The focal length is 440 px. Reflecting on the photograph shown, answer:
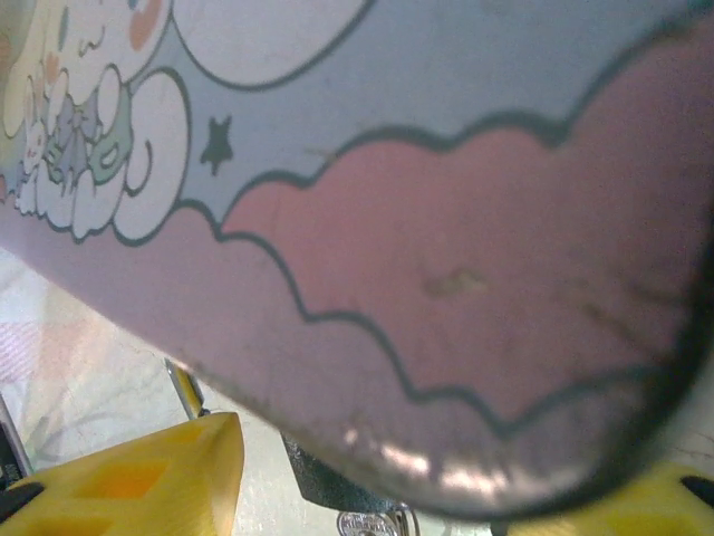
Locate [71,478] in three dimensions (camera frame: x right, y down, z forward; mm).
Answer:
(-42, 32, 66)

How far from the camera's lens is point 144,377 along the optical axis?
20.9 centimetres

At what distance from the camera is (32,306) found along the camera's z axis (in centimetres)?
35.1

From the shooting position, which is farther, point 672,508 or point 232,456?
point 232,456

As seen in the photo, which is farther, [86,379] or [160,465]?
[86,379]

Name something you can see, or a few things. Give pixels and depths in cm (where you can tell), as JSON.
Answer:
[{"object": "padlock", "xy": [324, 482]}, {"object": "thin shiny strip", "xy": [183, 390], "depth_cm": 18.2}]

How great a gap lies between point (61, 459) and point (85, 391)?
0.196 ft

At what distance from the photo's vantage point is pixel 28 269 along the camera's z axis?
371mm

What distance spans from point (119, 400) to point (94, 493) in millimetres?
184

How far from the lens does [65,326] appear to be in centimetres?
29.4

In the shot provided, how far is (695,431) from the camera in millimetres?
73

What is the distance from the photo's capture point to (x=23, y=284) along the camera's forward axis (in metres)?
0.38

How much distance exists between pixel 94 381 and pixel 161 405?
86 millimetres

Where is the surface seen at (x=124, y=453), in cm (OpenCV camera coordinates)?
(-3.8, 3.1, 7.3)

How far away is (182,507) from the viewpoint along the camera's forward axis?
0.211 feet

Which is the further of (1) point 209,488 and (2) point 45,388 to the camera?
(2) point 45,388

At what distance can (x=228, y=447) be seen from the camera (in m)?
0.08
